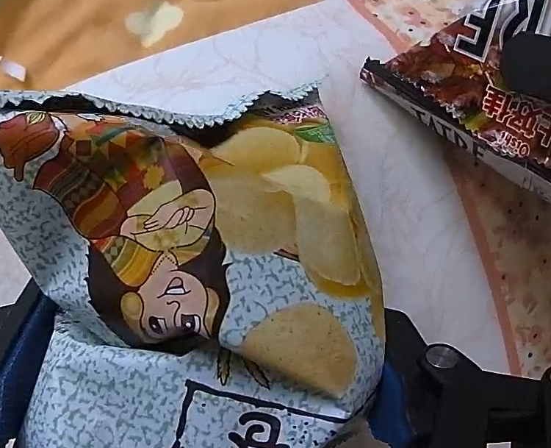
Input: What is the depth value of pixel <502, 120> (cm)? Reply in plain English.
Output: The camera's distance to pixel <502, 120> comes out to 12.7 centimetres.
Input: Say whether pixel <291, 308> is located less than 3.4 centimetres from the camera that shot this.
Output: no
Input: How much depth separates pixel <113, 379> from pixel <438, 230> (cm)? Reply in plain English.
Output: Measured from the camera, pixel <438, 230> sits behind pixel <113, 379> by 8.5 centimetres.
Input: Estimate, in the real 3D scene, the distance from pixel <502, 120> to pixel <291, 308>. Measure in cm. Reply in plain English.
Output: The 3D distance between pixel <502, 120> and pixel <291, 308> comes to 9.4 centimetres.
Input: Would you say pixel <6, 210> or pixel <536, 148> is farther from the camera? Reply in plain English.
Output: Out of pixel <6, 210> and pixel <536, 148>, the one further from the camera is pixel <536, 148>.
